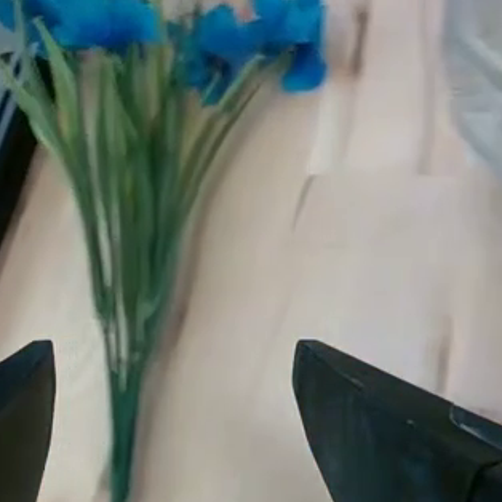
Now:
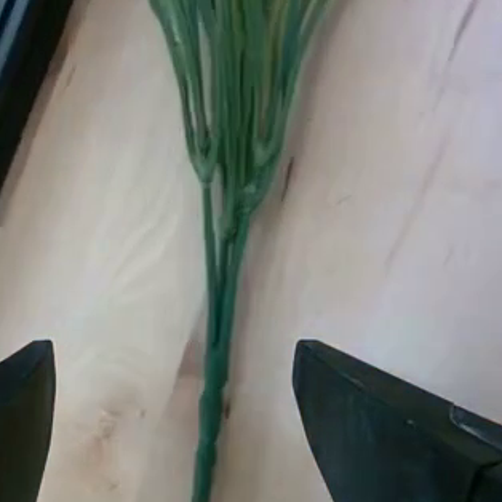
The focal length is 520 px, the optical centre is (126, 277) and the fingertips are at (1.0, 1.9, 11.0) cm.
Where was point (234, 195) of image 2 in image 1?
[128, 343]
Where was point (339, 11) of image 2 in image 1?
[218, 183]
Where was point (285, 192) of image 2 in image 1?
[179, 330]
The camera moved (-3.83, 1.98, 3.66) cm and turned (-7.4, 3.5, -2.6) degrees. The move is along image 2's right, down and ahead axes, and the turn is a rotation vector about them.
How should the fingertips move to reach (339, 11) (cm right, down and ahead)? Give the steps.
Match in image 1: (218, 183)
Lens distortion: small
Corrected for the turn = (218, 183) rotated by (7.4, -3.5, 2.6) degrees = (194, 117)
Parallax in x = 194 - 339 = -145 px
Pixels from centre = 194 - 126 = 68 px
Depth = (focal length * move right - pixels from centre * move ahead) / parallax = (520 * (-3.83) - 68 * 3.66) / (-145) = (-1991.6 - 248.88) / (-145) = -2240.48 / (-145) = 15.5 cm
Right of the camera = (x - centre x) * depth / focal length = (339 - 126) * 15.5 / 520 = 6.3 cm
Down from the camera = (y - centre y) * depth / focal length = (11 - 277) * 15.5 / 520 = -7.9 cm
Offset = (right, down, depth) - fingertips = (6.3, -7.9, 15.5) - (1.0, 1.9, 11.0) = (5.3, -9.8, 4.5) cm
Between the fingers? no
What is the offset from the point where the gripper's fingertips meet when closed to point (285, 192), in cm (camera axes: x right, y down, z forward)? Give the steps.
Match in image 1: (179, 330)
Lens distortion: small
Corrected for the turn = (179, 330) rotated by (7.4, -3.5, 2.6) degrees = (146, 264)
Parallax in x = 146 - 285 = -139 px
Pixels from centre = 146 - 126 = 20 px
Depth = (focal length * move right - pixels from centre * move ahead) / parallax = (520 * (-3.83) - 20 * 3.66) / (-139) = (-1991.6 - 73.2) / (-139) = -2064.8 / (-139) = 14.9 cm
Right of the camera = (x - centre x) * depth / focal length = (285 - 126) * 14.9 / 520 = 4.6 cm
Down from the camera = (y - centre y) * depth / focal length = (192 - 277) * 14.9 / 520 = -2.4 cm
Offset = (right, down, depth) - fingertips = (4.6, -2.4, 14.9) - (1.0, 1.9, 11.0) = (3.6, -4.3, 3.9) cm
Between the fingers? no
